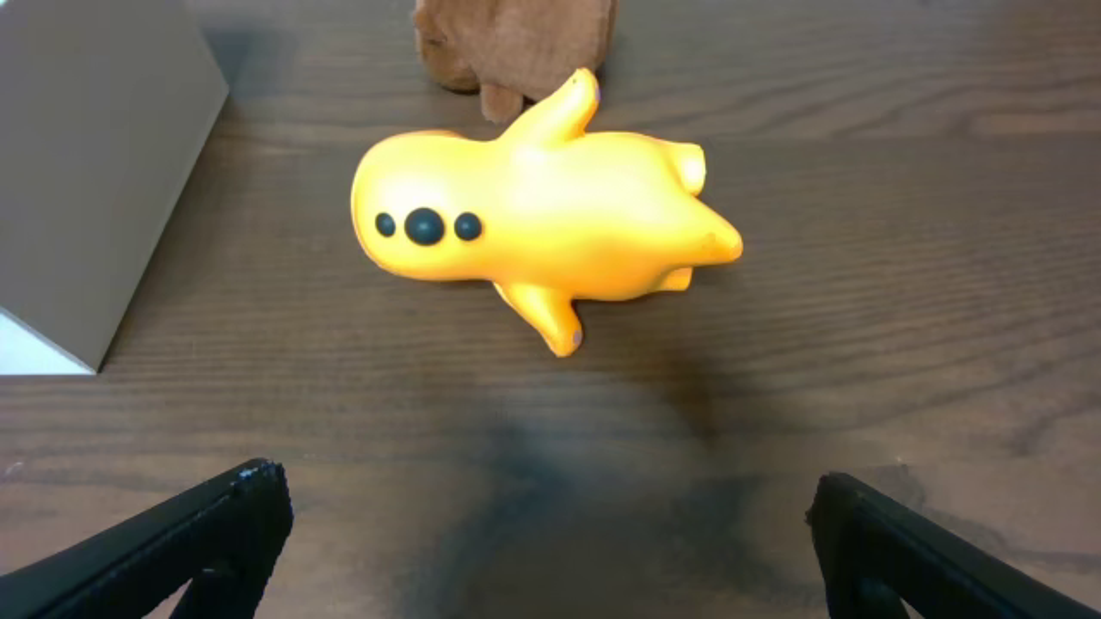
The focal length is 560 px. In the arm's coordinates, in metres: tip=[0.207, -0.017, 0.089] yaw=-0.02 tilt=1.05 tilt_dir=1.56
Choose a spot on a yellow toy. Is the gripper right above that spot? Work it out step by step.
Yellow toy: at (553, 212)
Going straight down, the gripper lands at: (548, 600)
Gap right in the picture: about 0.002 m
Gap up in the picture: about 0.110 m
Picture right, in the arm's axes = (cos(yaw), sin(yaw)) = (cos(-0.02), sin(-0.02)) = (1.000, -0.020)
Picture up, in the arm's axes = (-sin(yaw), cos(yaw)) = (0.020, 1.000)
Move = gap right * picture right + gap up * picture up = 0.002 * (1.000, -0.020) + 0.110 * (0.020, 1.000) = (0.004, 0.110) m
New position = tip + move = (0.207, -0.017) + (0.004, 0.110) = (0.211, 0.093) m
Length of the move = sqrt(0.004^2 + 0.110^2) = 0.110 m
Lined up (within 0.02 m)? 0.110 >= 0.02, so no
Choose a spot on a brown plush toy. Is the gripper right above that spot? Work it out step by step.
Brown plush toy: at (503, 49)
Going straight down, the gripper lands at: (548, 600)
Gap right in the picture: about -0.023 m
Gap up in the picture: about 0.232 m
Picture right, in the arm's axes = (cos(yaw), sin(yaw)) = (cos(-0.02), sin(-0.02)) = (1.000, -0.020)
Picture up, in the arm's axes = (-sin(yaw), cos(yaw)) = (0.020, 1.000)
Move = gap right * picture right + gap up * picture up = -0.023 * (1.000, -0.020) + 0.232 * (0.020, 1.000) = (-0.018, 0.232) m
New position = tip + move = (0.207, -0.017) + (-0.018, 0.232) = (0.189, 0.215) m
Length of the move = sqrt((-0.018)^2 + 0.232^2) = 0.233 m
Lined up (within 0.02 m)? 0.233 >= 0.02, so no
